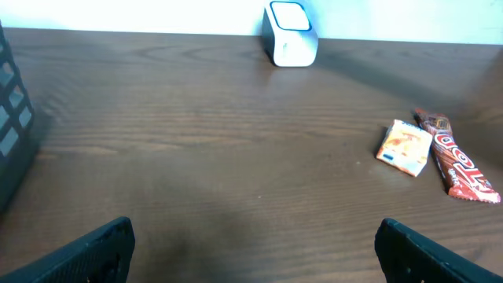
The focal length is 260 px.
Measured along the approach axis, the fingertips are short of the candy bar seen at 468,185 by 18.2 cm.
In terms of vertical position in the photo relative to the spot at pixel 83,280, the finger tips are further up.
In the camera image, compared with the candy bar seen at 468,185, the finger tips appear lower.
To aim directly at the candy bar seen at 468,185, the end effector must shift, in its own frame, down.
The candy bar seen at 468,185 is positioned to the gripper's right.
